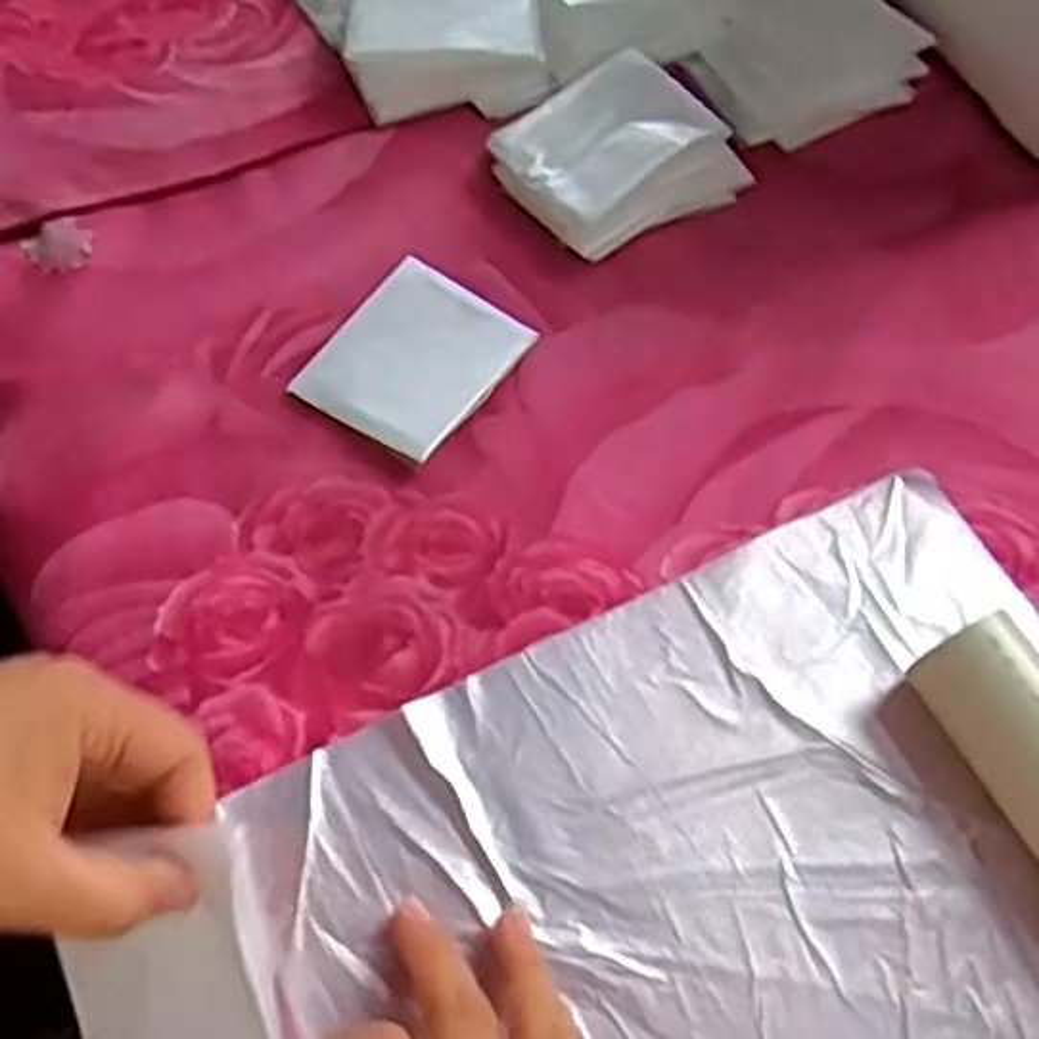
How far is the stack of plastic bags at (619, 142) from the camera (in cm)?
47.7
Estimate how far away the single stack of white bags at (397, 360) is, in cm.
43.5
